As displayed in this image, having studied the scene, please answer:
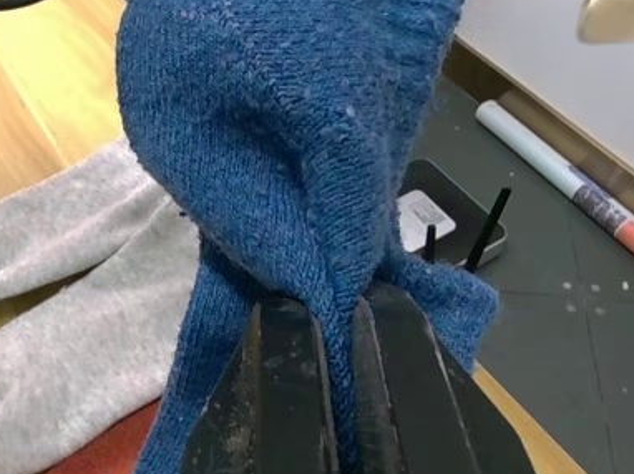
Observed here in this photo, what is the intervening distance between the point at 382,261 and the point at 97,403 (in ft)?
0.654

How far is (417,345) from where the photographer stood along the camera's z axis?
0.078 m

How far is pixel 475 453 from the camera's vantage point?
0.215ft

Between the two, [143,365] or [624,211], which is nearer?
[143,365]

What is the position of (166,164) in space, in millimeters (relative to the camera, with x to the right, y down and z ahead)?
(-22, -11, 95)

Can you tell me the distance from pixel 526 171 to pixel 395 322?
1.228m

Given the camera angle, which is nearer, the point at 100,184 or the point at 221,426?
the point at 221,426

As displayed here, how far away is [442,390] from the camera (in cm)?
7.1

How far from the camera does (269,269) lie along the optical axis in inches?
3.61

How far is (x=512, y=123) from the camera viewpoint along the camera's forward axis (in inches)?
49.55

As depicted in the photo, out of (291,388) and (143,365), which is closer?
(291,388)

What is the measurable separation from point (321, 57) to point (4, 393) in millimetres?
243

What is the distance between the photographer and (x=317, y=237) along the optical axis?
0.304 feet

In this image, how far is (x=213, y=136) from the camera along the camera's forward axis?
0.093 metres

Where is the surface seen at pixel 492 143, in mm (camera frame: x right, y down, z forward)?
(340, -184, 1288)

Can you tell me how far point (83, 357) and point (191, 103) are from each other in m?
0.213

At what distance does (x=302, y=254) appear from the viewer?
91 millimetres

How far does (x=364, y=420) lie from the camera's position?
71mm

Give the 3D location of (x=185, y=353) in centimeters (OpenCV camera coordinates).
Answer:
(-2.2, 1.9, 10.5)

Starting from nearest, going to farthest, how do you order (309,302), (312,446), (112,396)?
(312,446) → (309,302) → (112,396)

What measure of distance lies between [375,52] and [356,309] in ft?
0.129

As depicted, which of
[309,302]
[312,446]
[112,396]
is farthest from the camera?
[112,396]

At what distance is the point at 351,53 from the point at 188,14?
24 millimetres
